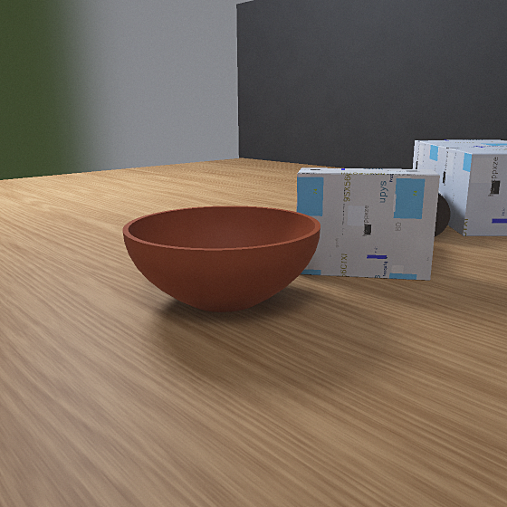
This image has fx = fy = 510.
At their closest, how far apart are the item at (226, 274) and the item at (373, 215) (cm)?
1.0cm
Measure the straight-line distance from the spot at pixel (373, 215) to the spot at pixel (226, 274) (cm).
15.4cm
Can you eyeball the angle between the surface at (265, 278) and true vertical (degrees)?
27°
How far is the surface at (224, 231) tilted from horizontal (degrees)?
65°
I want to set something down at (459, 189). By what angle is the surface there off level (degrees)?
90°
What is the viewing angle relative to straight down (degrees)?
74°
